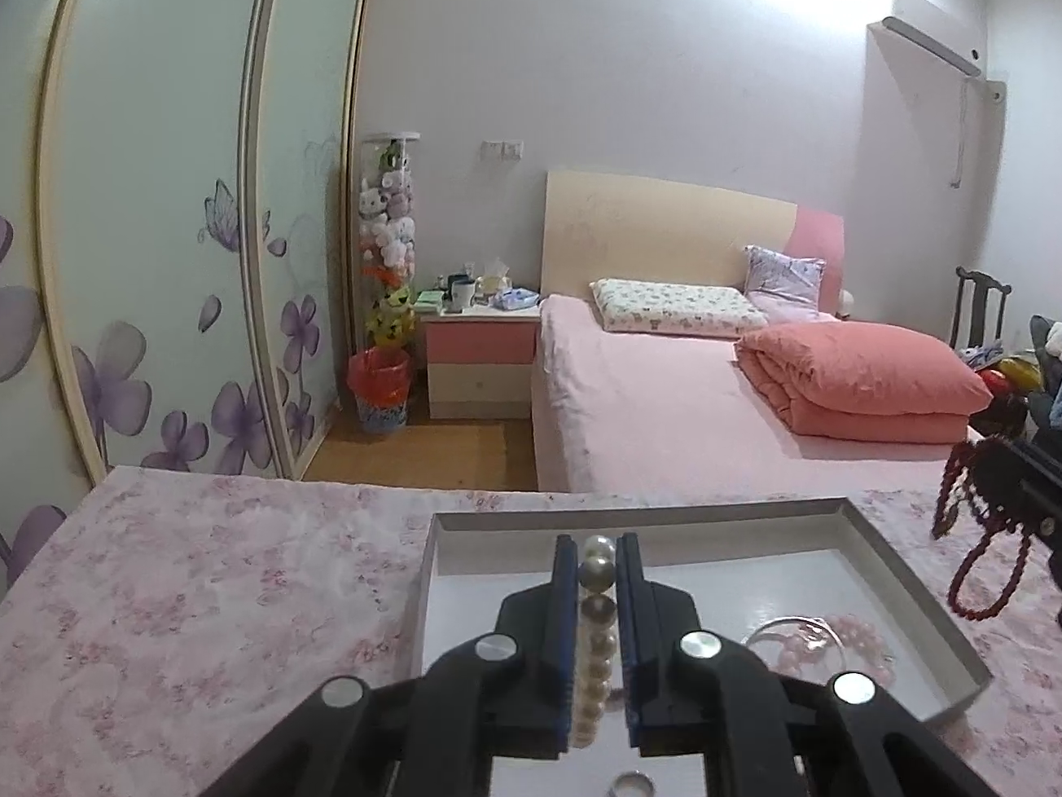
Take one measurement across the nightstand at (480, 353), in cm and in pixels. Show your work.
Physical size ≈ 46.3 cm
Edges: (480, 305), (481, 418)
Size in pixels = √((481 − 480)² + (418 − 305)²) = 113 px
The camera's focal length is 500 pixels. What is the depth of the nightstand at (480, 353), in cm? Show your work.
Distance from the camera = focal length × physical size ÷ size in pixels = 500 × 46.3 ÷ 113 = 204.9 cm
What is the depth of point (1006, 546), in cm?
37.6
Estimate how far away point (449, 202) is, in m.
1.948
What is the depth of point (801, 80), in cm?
186.0
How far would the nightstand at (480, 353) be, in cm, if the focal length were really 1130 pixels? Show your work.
Distance from the camera = focal length × physical size ÷ size in pixels = 1130 × 46.3 ÷ 113 = 463.0 cm
